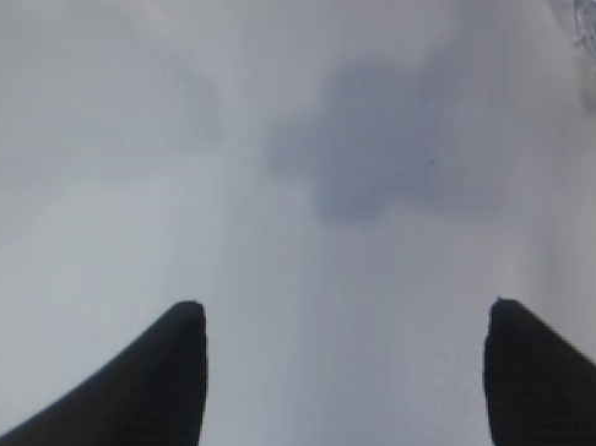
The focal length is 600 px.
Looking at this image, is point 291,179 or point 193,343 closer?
point 193,343

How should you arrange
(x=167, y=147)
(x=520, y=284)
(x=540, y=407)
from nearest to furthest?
1. (x=540, y=407)
2. (x=167, y=147)
3. (x=520, y=284)

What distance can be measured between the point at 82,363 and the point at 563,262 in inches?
7.74

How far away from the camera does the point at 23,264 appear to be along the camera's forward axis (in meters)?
0.227

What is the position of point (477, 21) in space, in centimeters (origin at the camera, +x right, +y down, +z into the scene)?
(7.3, -8.2, 23.9)

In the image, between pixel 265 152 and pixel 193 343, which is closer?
pixel 193 343

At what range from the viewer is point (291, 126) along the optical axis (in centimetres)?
23.4

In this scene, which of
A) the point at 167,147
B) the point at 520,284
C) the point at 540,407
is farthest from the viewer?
the point at 520,284

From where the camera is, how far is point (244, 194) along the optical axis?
0.235 metres

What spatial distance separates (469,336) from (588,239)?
67 millimetres

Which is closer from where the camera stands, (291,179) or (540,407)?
(540,407)

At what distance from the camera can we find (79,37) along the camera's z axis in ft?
0.725

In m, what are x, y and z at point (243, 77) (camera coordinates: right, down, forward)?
(-0.021, -0.056, 0.230)

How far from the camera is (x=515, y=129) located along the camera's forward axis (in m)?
0.246

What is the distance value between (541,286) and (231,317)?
13.1 cm

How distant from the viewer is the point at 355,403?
0.249 meters

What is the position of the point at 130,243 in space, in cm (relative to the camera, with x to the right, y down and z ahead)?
(-6.2, 0.7, 23.1)

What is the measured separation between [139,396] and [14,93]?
6.70 inches

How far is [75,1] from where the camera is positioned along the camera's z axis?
21.9 cm

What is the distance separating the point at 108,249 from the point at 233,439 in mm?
88

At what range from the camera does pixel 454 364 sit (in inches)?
9.94

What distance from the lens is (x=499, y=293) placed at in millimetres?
252

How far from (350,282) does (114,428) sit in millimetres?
171
